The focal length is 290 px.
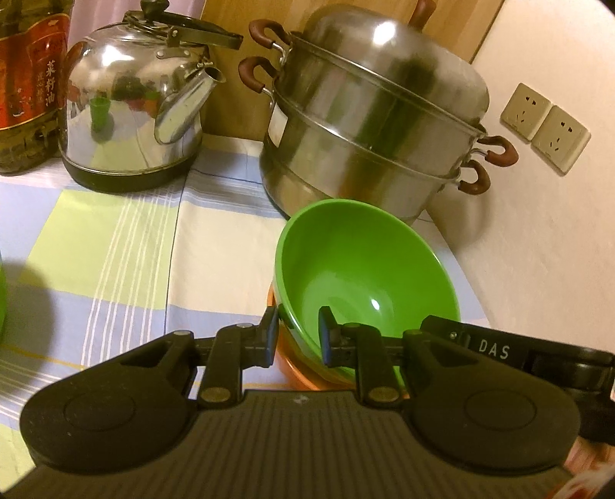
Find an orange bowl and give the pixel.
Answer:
(298, 370)

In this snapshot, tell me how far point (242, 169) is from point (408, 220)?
0.864 feet

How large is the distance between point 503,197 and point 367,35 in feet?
1.177

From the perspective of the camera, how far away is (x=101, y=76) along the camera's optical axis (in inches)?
8.74

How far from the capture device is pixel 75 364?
174mm

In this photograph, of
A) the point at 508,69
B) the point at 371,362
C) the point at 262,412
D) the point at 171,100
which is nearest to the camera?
the point at 262,412

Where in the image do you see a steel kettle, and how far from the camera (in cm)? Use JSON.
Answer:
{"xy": [135, 111], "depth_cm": 25.9}

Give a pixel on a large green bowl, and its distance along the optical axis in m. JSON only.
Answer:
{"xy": [369, 276], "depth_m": 0.247}

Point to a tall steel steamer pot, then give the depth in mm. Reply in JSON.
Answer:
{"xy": [369, 127], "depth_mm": 264}

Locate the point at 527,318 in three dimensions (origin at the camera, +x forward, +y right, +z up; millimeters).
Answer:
(332, 357, -118)

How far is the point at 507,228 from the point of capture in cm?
39.2

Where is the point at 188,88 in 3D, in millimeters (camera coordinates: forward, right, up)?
(231, -106, 148)

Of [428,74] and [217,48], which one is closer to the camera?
[428,74]

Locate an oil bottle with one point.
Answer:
[27, 77]

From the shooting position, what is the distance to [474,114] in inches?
10.38

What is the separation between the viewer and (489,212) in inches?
16.90

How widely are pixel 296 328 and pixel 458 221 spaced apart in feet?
1.571

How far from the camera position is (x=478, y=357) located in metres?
0.070

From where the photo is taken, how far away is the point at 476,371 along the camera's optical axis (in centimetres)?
6.1

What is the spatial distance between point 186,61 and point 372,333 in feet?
1.070

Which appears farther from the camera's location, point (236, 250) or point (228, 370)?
point (236, 250)

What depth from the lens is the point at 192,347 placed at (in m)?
0.089
